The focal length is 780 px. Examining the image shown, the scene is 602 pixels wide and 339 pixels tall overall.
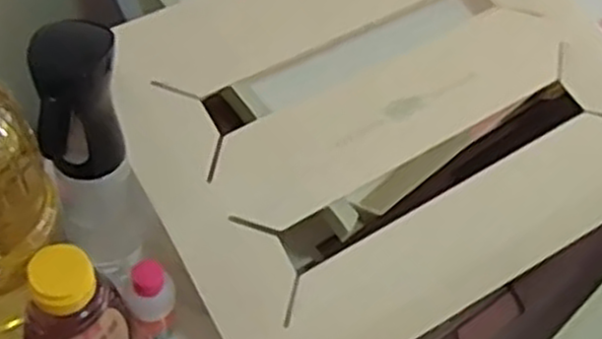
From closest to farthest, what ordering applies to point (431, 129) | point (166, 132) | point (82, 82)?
point (82, 82), point (166, 132), point (431, 129)

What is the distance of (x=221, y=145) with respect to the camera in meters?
0.590

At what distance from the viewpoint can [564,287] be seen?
0.624 meters

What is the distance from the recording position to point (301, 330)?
0.573 metres

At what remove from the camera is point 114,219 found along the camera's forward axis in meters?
0.600

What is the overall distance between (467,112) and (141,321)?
307 mm

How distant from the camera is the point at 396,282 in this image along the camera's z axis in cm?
59.8

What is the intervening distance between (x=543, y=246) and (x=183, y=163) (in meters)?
0.283

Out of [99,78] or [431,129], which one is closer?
[99,78]

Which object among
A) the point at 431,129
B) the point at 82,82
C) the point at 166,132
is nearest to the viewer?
the point at 82,82

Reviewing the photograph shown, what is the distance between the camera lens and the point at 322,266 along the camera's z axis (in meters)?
0.595

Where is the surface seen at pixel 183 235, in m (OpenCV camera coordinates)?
(-0.086, 0.048, 0.570)

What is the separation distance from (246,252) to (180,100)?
126mm

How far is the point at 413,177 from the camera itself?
24.63 inches

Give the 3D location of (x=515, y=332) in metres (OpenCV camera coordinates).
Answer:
(0.158, 0.122, 0.612)

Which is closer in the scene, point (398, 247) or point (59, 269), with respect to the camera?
point (59, 269)

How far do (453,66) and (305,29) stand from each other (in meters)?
0.126

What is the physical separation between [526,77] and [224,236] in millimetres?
295

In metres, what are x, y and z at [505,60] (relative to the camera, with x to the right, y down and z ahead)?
(0.171, -0.092, 0.685)

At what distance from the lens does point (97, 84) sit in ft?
1.556

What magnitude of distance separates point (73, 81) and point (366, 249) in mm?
260

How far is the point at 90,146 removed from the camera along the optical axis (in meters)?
0.501

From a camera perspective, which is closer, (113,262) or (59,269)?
(59,269)
